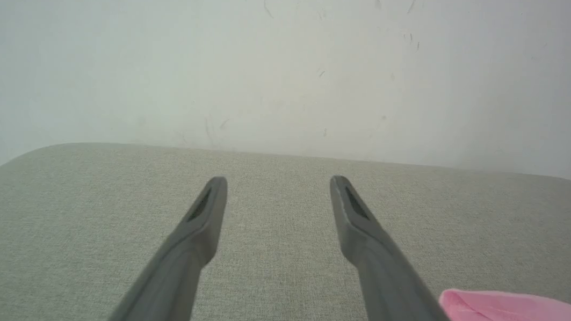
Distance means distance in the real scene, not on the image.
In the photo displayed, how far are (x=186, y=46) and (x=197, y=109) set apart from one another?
0.129 m

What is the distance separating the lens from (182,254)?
7.1 centimetres

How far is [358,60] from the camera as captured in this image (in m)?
0.538

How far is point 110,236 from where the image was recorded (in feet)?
0.864

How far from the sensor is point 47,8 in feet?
1.627

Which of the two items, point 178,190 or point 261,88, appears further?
point 261,88

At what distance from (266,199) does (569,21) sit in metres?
0.709

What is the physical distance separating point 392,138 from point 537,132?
1.175 feet

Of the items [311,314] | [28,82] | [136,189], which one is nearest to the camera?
[311,314]

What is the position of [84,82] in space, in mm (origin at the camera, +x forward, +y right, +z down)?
(565, -435, -169)

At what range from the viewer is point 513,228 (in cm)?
33.4

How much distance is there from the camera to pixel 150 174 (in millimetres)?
374

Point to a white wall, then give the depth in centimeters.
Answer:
(290,39), 52.2 centimeters

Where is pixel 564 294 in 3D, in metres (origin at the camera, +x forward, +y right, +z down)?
(0.248, 0.288, 0.139)

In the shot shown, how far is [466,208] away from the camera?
0.361 m

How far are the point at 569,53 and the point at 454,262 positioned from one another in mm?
601

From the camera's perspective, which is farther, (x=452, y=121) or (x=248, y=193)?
(x=452, y=121)

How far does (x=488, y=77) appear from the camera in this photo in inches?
21.68
